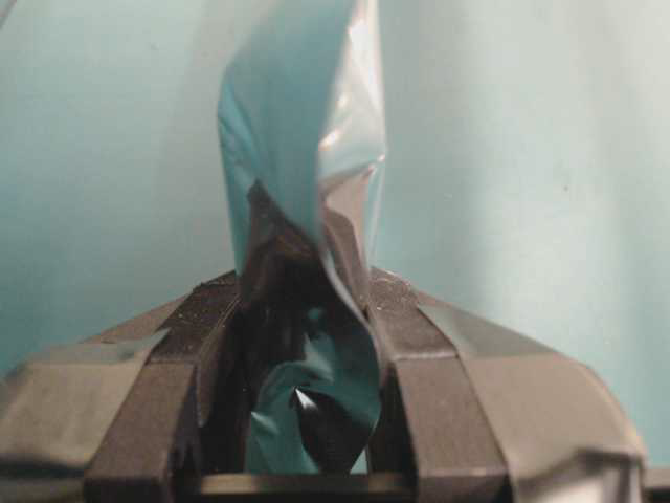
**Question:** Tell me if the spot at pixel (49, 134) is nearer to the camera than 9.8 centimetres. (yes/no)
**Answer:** no

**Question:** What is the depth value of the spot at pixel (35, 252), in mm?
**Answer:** 163 millimetres, roughly.

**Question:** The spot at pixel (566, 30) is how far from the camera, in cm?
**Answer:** Approximately 22.5 centimetres.

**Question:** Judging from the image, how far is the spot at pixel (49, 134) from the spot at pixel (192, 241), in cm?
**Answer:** 5.5 centimetres or so.

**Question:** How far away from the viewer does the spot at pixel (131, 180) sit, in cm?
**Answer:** Close to 17.7 centimetres.

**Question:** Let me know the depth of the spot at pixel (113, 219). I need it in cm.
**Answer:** About 17.0 centimetres.

